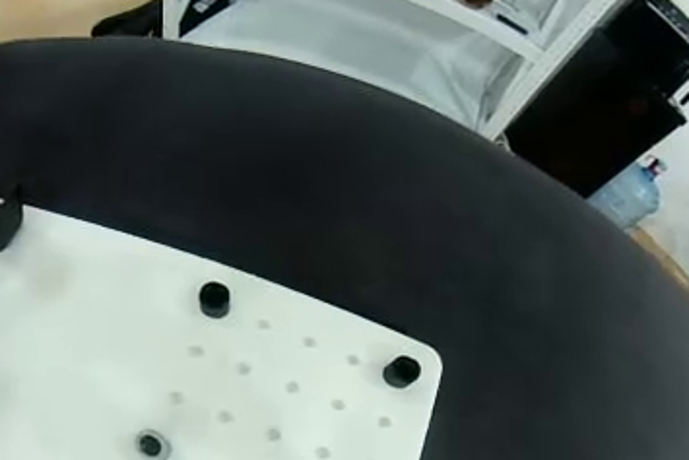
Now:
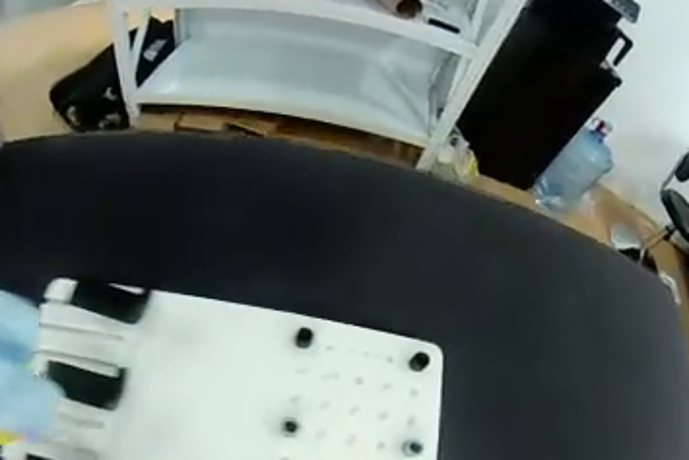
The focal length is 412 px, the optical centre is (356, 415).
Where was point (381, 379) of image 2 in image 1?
[332, 390]
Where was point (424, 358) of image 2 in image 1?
[410, 367]
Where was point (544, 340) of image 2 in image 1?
[589, 376]
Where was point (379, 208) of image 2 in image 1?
[388, 148]
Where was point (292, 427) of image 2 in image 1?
[159, 444]
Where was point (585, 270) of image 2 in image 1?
[645, 296]
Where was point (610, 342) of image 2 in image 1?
[664, 395]
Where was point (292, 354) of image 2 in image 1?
[193, 324]
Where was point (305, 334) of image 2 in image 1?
[217, 295]
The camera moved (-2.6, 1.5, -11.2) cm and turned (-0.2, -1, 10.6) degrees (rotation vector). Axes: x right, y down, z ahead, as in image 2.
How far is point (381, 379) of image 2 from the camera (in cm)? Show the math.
Same point in image 1: (332, 390)
Lens distortion: small
With the camera's turn undone = (332, 390) rotated by (0.2, 1, -10.6) degrees = (335, 393)
Parallax in x = 335 - 381 = -46 px
Pixels from centre = 335 - 356 = -21 px
Depth = (focal length * move right - pixels from centre * move ahead) / parallax = (412 * (-2.6) - (-21) * (-11.2)) / (-46) = (-1071.2 - 235.2) / (-46) = -1306.4 / (-46) = 28.4 cm
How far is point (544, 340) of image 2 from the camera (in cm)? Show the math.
Same point in image 1: (589, 376)
Lens distortion: too large to triangulate
Estimated depth ≈ 33.1 cm
